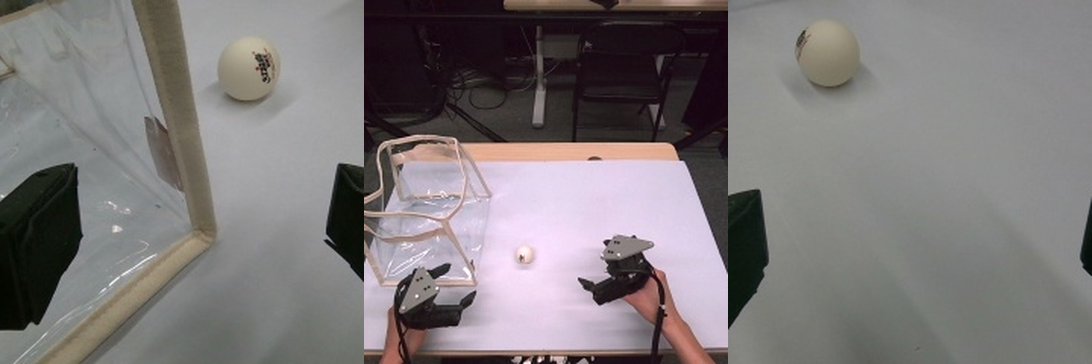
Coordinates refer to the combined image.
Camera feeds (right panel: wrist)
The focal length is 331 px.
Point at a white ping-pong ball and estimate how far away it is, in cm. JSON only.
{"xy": [828, 52], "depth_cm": 19.4}
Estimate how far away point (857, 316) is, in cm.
14.3
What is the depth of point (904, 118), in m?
0.211
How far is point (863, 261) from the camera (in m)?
0.157
